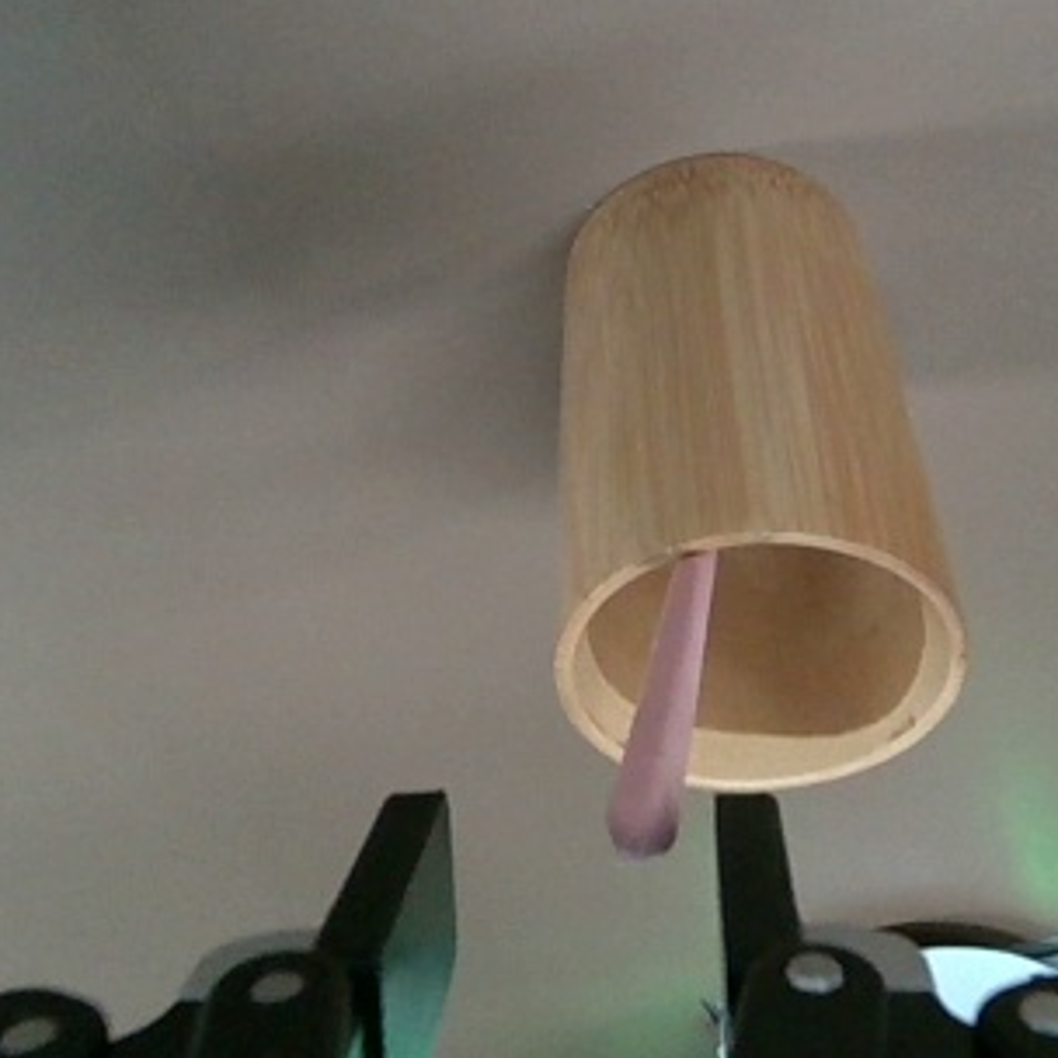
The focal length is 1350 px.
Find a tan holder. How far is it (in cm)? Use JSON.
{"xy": [753, 485], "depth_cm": 24.4}
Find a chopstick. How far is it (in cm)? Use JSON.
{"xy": [666, 715], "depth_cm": 19.6}
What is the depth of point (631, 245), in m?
0.317
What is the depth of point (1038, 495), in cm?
41.7
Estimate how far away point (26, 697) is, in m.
0.457
